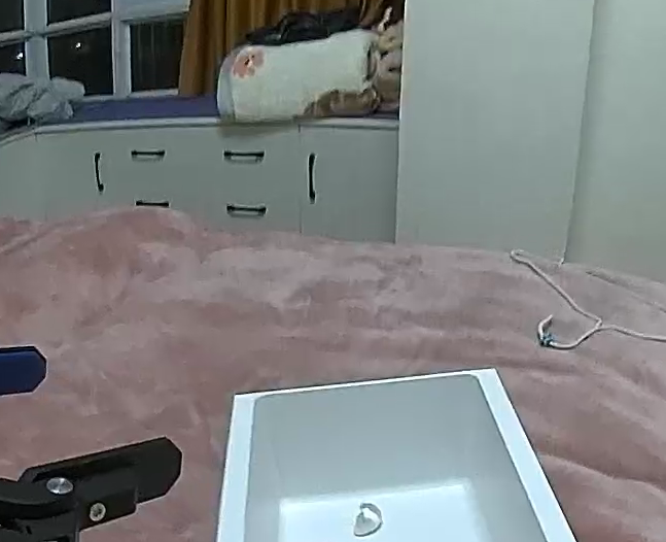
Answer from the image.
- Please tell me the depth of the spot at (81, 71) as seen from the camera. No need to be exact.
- roughly 2.7 m
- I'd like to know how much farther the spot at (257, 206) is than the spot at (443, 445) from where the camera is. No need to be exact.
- roughly 1.4 m
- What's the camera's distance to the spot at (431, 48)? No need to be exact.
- roughly 1.3 m
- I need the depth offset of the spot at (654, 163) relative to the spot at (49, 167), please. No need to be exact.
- roughly -0.9 m
